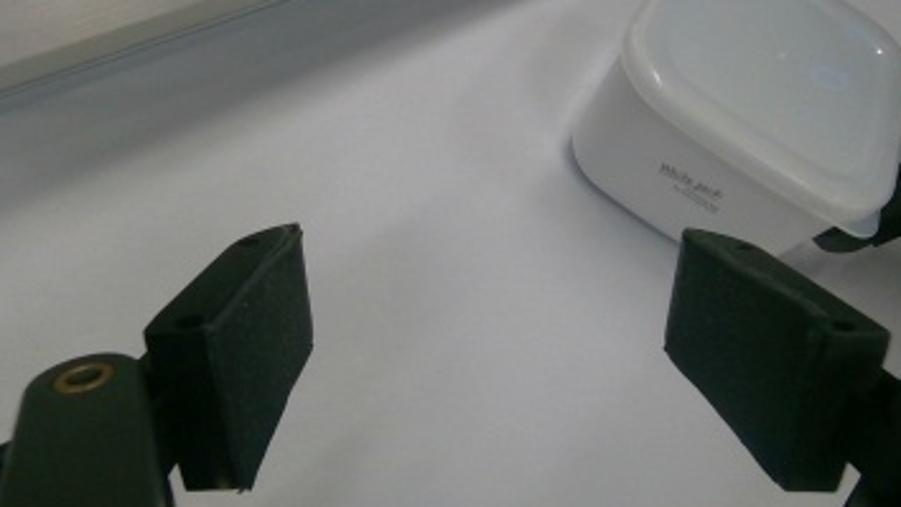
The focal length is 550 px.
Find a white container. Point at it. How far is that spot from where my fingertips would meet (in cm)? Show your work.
Where the fingertips would meet: at (477, 254), depth ≈ 10.8 cm
White container: at (739, 128), depth ≈ 19.3 cm
Ahead = object depth − fingertip depth = 19.3 − 10.8 = 8.5 cm
Right of the fingertips ≈ 9.6 cm
Down from the fingertips ≈ -4.8 cm
Straight-line distance = √(ahead² + right² + down²) = √(8.5² + 9.6² + (-4.8)²) = 13.7 cm
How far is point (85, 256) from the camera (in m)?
0.179
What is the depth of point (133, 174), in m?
0.195
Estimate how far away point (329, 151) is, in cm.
22.1
